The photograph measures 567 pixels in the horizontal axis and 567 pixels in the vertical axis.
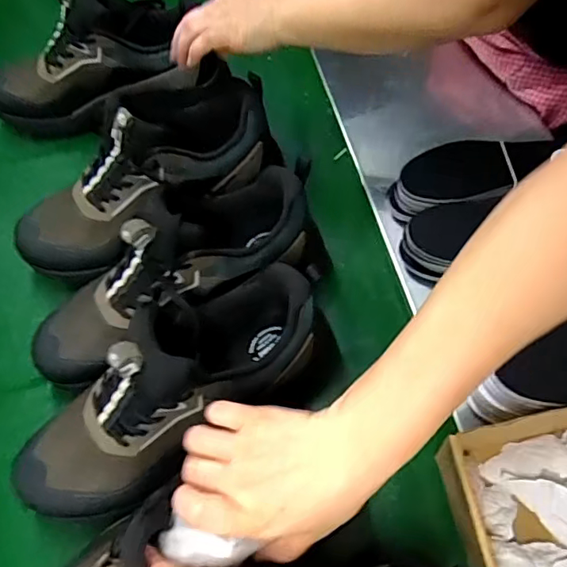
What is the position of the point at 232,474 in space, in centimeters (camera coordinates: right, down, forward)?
(-3.2, 12.2, 33.1)

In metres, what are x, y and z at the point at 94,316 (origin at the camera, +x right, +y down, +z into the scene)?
(-0.180, 0.032, 0.510)

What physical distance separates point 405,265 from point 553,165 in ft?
0.836

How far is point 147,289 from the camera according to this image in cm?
48.9

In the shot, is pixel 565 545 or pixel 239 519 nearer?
pixel 239 519

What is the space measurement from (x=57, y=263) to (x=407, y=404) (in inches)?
17.26

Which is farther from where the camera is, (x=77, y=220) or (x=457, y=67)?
(x=457, y=67)

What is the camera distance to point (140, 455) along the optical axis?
448 millimetres

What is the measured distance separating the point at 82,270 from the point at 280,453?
1.203 ft

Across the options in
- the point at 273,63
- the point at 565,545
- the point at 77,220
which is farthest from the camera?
the point at 273,63

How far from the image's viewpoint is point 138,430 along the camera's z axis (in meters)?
0.439

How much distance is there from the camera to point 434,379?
304 millimetres

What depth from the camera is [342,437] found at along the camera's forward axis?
1.041 ft

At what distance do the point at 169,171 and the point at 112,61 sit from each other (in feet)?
0.686

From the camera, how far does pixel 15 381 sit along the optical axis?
57.2 cm

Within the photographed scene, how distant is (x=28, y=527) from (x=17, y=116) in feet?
1.668

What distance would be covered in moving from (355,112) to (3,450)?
1.793 ft

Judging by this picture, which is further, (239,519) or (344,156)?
(344,156)

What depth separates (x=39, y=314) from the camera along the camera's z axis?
1.993ft

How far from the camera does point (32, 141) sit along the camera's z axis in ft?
2.415

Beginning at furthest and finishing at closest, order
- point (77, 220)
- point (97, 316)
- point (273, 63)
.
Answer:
point (273, 63)
point (77, 220)
point (97, 316)

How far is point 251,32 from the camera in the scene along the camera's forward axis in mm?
534

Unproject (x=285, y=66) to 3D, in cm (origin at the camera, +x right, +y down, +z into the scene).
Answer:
(0.4, -29.0, 71.7)
